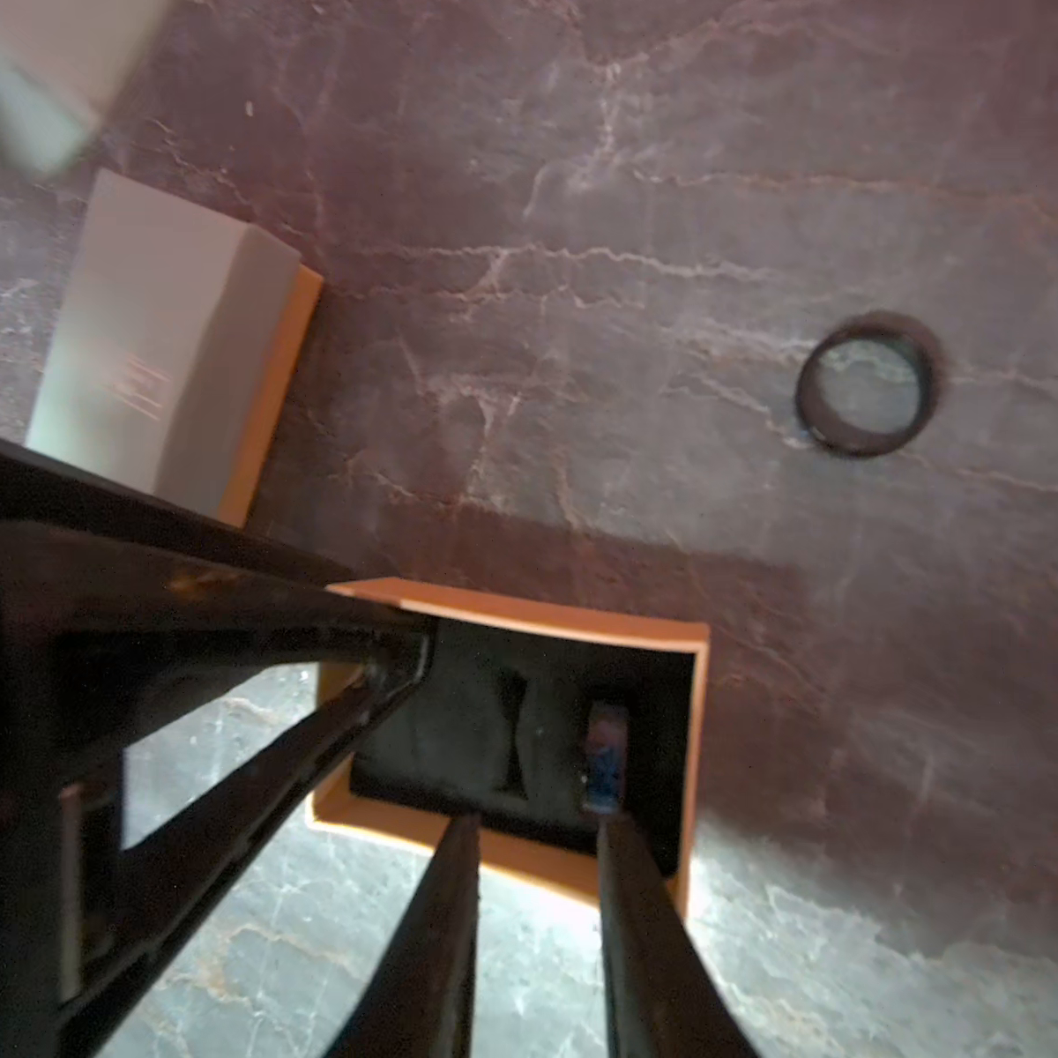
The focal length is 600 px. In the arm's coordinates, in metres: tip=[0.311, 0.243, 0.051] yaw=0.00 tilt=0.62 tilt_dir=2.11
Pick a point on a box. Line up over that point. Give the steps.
Box: at (566, 872)
Where the gripper would land: (575, 795)
Gap right in the picture ≈ 0.000 m
Gap up in the picture ≈ -0.013 m
Picture right, in the arm's axes = (cos(yaw), sin(yaw)) = (cos(0.00), sin(0.00)) = (1.000, 0.000)
Picture up, in the arm's axes = (-sin(yaw), cos(yaw)) = (0.000, 1.000)
Move = gap right * picture right + gap up * picture up = 0.000 * (1.000, 0.000) + (-0.013) * (0.000, 1.000) = (0.000, -0.013) m
Goal = tip + move = (0.311, 0.243) + (0.000, -0.013) = (0.311, 0.230) m
Distance to move = sqrt(0.000^2 + (-0.013)^2) = 0.013 m
Lined up to begin with (within 0.02 m)? 0.013 < 0.02, so yes
